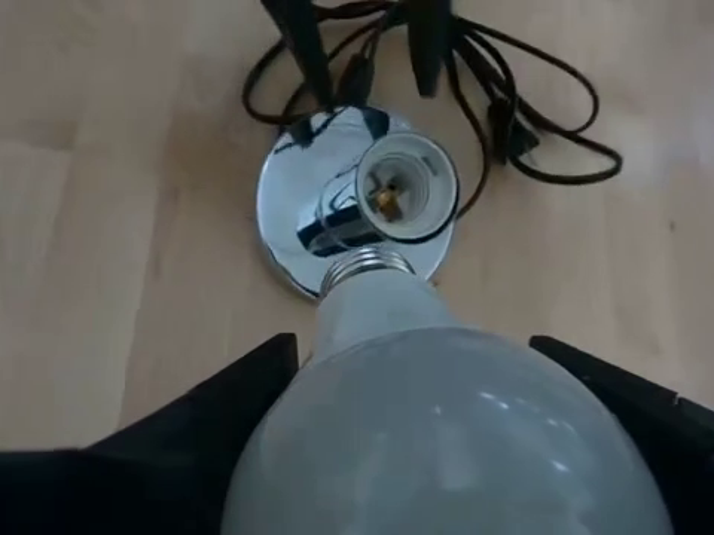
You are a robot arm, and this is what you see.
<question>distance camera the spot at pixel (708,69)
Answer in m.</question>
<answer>Maybe 0.357 metres.</answer>
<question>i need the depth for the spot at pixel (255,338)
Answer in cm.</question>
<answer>It's 22.8 centimetres away.</answer>
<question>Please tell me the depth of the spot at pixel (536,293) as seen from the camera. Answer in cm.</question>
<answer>Somewhere near 26.9 centimetres.</answer>
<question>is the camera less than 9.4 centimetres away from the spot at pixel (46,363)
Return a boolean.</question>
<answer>False</answer>
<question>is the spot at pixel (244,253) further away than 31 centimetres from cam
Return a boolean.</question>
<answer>False</answer>
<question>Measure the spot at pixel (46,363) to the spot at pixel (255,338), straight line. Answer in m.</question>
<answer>Around 0.087 metres.</answer>
